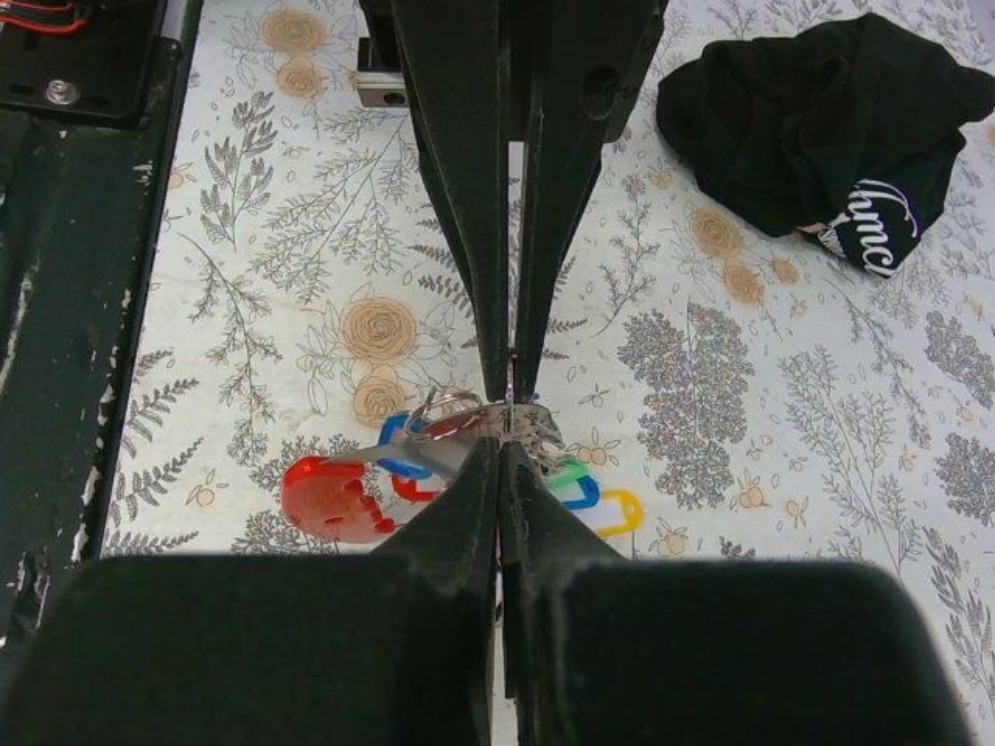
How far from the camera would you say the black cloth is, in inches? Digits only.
14.8
